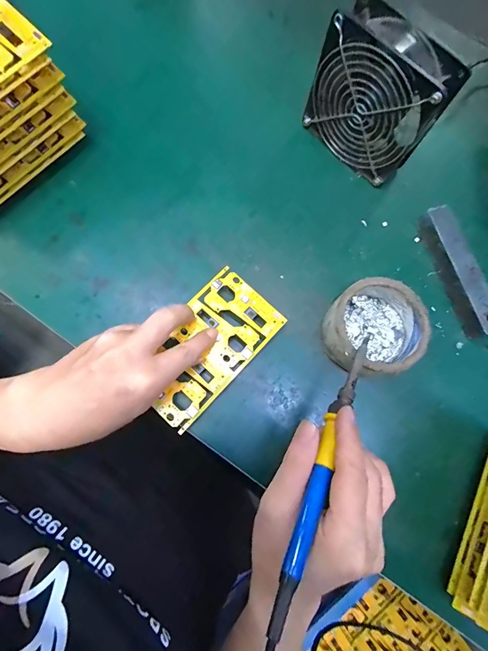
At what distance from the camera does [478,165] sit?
39.9 centimetres

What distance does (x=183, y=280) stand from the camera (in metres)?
0.337

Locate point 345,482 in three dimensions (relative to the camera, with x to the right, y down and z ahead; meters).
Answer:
(0.066, 0.101, 0.217)

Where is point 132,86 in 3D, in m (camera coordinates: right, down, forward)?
(-0.128, -0.273, 0.384)

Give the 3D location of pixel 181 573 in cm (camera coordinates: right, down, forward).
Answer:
(-5.5, 21.8, 29.7)

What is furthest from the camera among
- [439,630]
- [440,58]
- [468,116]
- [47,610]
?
[439,630]

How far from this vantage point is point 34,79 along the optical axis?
278 millimetres

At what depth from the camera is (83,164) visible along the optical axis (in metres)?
0.366

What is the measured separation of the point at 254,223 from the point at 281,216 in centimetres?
3.1

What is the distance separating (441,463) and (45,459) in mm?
372

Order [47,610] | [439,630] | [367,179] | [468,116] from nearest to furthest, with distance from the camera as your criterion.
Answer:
[47,610]
[367,179]
[468,116]
[439,630]

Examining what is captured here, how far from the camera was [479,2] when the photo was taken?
1422mm

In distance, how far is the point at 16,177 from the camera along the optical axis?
0.324 metres

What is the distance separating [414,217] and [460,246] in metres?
0.059

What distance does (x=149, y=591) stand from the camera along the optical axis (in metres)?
0.291

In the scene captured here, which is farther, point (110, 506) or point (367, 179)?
point (367, 179)

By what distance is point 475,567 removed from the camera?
0.267 meters

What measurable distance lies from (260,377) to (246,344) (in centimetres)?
3.8

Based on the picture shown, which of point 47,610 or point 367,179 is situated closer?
point 47,610

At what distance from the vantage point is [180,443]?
13.86 inches

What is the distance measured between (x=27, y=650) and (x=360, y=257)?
394 millimetres

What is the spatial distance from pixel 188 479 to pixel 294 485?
0.477ft

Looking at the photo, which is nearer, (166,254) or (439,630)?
(166,254)
